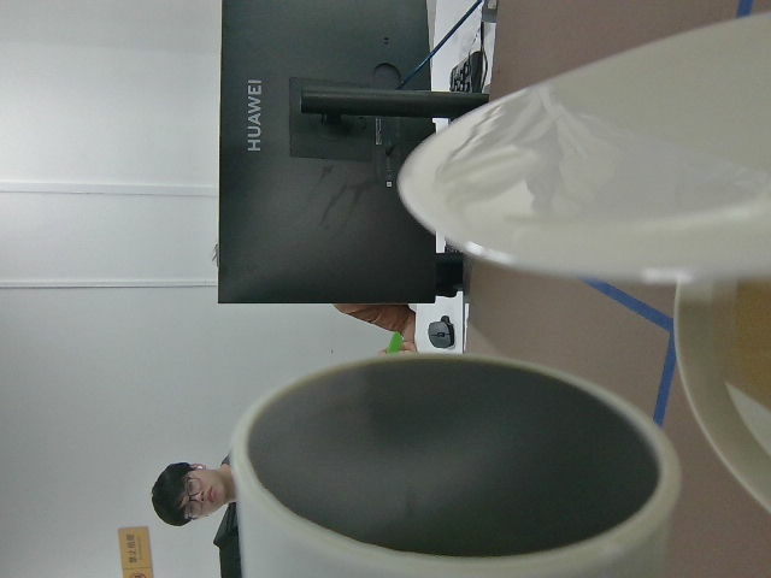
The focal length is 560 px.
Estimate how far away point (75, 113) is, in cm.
232.9
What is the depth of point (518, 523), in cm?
14.3
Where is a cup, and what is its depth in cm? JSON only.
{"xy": [405, 466], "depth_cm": 15.1}
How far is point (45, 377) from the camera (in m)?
2.560
